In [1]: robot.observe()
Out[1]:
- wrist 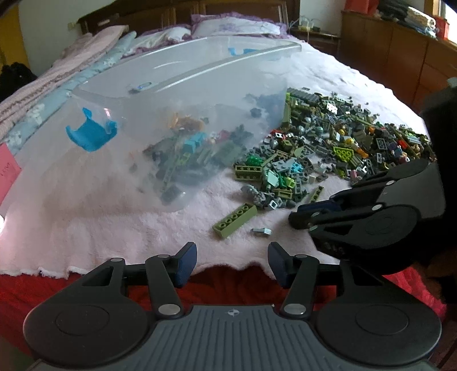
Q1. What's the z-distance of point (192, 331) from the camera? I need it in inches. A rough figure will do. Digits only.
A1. 2

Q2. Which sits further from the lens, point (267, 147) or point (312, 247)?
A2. point (267, 147)

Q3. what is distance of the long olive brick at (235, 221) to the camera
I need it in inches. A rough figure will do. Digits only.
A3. 9

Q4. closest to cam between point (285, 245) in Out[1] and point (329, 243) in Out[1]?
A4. point (329, 243) in Out[1]

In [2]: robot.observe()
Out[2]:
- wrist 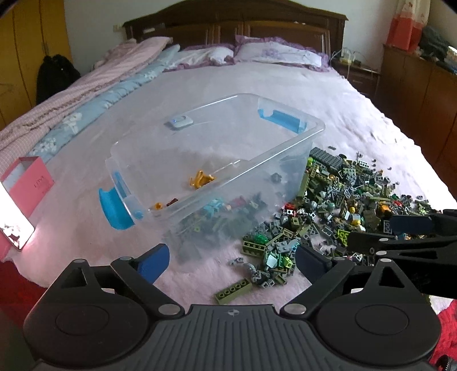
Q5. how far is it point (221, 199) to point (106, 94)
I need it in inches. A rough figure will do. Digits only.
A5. 41

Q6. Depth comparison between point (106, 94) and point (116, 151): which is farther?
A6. point (106, 94)

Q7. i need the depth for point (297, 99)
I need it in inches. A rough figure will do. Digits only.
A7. 30

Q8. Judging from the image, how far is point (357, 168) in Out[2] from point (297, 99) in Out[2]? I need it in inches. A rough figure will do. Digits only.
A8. 18

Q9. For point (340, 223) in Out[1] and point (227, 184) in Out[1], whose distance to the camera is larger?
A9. point (227, 184) in Out[1]

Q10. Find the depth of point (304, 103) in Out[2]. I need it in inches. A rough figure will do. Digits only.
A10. 29

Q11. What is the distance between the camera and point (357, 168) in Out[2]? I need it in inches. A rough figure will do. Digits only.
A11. 17

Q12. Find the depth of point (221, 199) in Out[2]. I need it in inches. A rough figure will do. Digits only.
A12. 9

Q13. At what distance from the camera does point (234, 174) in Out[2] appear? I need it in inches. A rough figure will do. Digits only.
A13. 8

